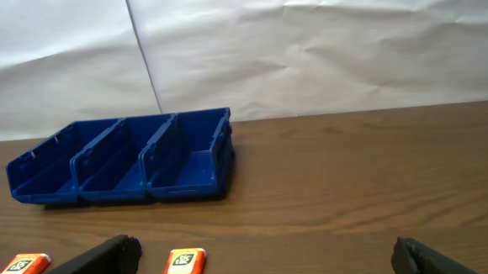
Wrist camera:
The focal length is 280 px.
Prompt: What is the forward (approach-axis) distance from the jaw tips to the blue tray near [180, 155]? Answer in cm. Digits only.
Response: 33.7

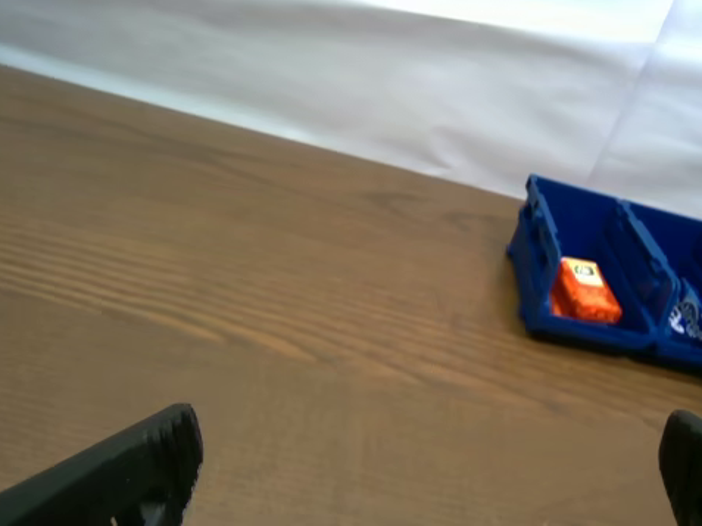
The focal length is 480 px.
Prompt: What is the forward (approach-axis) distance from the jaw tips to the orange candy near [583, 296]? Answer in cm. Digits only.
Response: 26.8

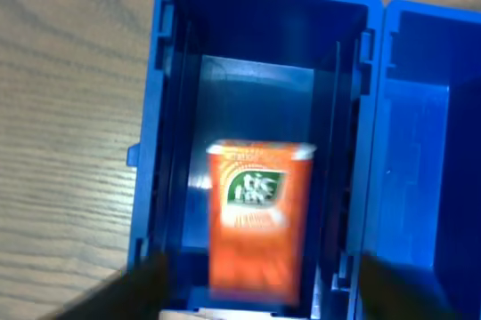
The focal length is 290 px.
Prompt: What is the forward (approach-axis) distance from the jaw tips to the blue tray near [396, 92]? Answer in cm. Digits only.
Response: 14.0

